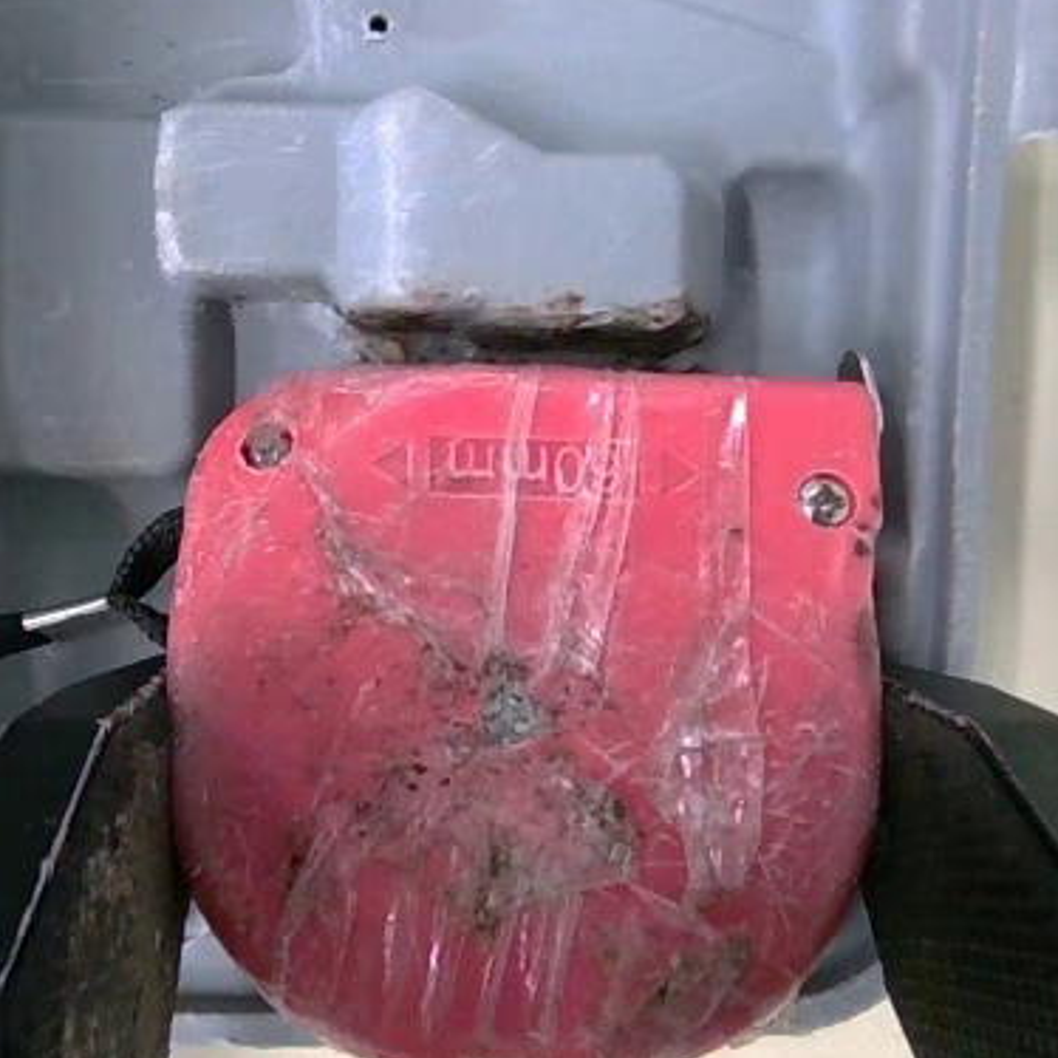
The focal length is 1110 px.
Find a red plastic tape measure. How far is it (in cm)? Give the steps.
Location: (527, 632)
Edge pixels: (176, 725), (878, 725)
Size in pixels = 878 - 176 = 702 px
True size ≈ 5.4 cm
Depth = focal length · true size / size in pixels = 1110 · 5.4 / 702 = 8.5 cm
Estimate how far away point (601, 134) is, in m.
0.11
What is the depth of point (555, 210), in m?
0.10
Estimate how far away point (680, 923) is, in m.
0.08
